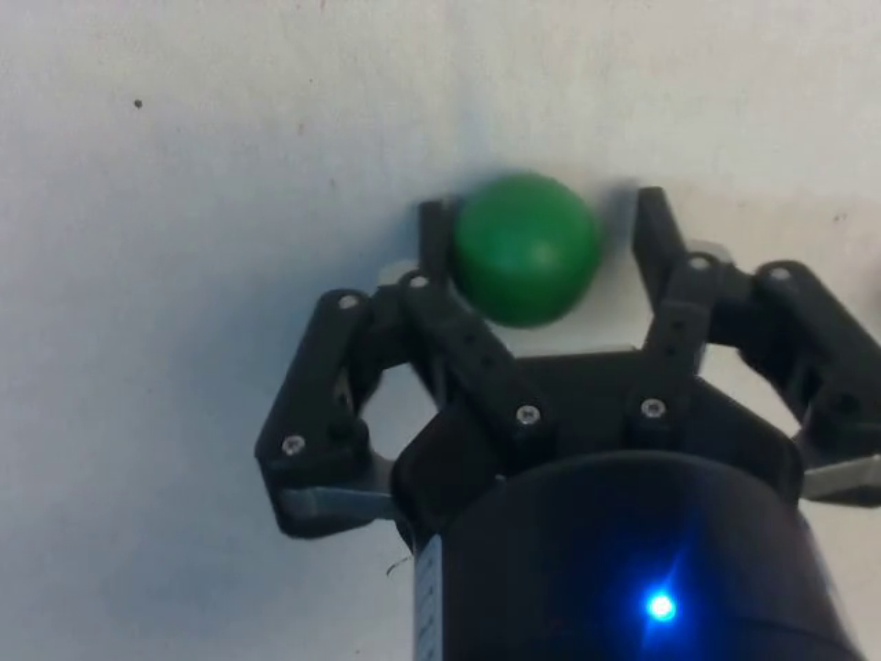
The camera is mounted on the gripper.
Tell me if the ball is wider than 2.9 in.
no
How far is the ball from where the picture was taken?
roughly 9.0 in
